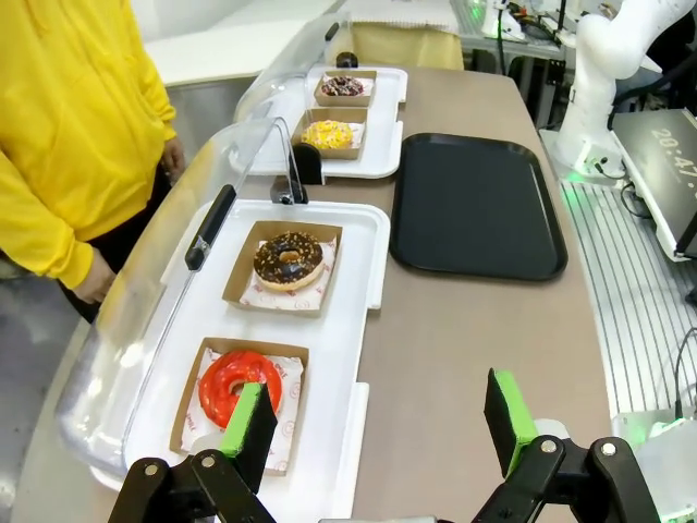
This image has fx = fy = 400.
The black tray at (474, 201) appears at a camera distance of 24.3 inches.
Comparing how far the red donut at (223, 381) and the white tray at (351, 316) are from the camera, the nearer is the red donut.
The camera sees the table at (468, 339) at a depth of 18.1 inches.
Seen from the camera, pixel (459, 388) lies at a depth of 16.5 inches.
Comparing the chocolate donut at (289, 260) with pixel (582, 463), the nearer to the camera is pixel (582, 463).
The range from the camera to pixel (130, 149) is 24.3 inches.
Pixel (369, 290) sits 19.2 inches from the camera.
